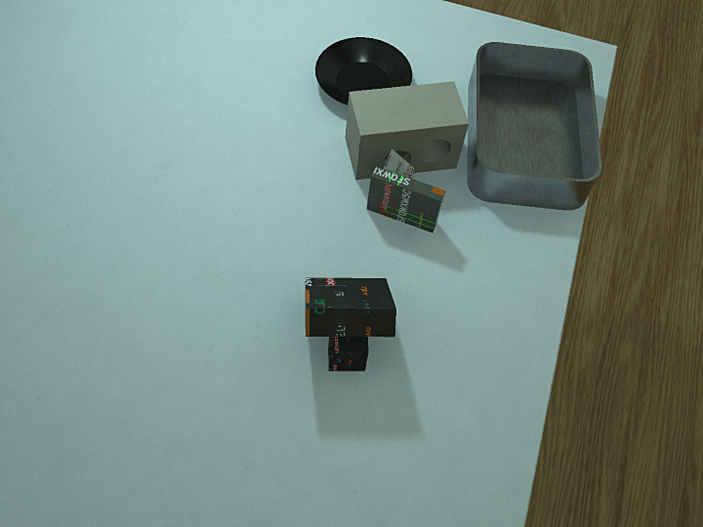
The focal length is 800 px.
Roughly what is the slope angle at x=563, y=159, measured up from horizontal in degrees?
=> 0°
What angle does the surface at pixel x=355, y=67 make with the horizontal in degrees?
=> 1°
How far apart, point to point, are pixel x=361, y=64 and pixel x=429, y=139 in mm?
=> 228 millimetres
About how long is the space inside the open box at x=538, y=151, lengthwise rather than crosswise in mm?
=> 237 millimetres
